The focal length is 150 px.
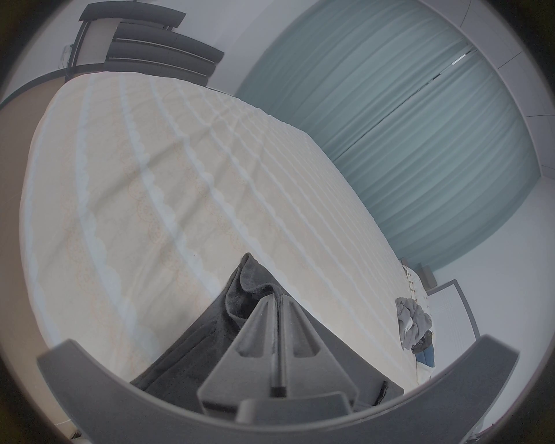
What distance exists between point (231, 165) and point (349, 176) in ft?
4.621

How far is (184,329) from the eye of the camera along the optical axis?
9.6 cm

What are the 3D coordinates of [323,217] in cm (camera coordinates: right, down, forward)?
(12.6, -1.3, 39.3)

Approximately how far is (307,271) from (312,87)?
1793mm

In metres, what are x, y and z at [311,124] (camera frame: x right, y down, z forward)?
(0.358, -1.011, 1.356)

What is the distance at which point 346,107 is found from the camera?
3.749 ft

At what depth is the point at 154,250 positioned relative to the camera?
11.2cm

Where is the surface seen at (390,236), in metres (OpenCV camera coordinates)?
(1.183, 0.147, 1.323)

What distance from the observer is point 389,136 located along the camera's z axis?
1052mm

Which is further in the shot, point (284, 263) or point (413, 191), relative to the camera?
point (413, 191)

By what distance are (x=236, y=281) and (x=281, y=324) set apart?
93 mm

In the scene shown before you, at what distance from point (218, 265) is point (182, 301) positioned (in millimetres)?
53

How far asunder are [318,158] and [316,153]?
84mm

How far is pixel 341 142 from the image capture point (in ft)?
4.218

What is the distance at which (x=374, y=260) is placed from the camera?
53.5cm

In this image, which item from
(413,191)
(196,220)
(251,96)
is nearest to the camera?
(196,220)

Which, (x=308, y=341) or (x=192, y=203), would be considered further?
(x=192, y=203)

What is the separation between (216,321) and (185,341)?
3.1 centimetres

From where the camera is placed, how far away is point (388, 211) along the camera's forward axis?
4.159ft

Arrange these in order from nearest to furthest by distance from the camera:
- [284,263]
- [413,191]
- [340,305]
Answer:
[284,263] < [340,305] < [413,191]

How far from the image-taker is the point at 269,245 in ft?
0.705

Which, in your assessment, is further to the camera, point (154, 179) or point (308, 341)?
point (154, 179)

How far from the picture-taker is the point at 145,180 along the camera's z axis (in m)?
0.130
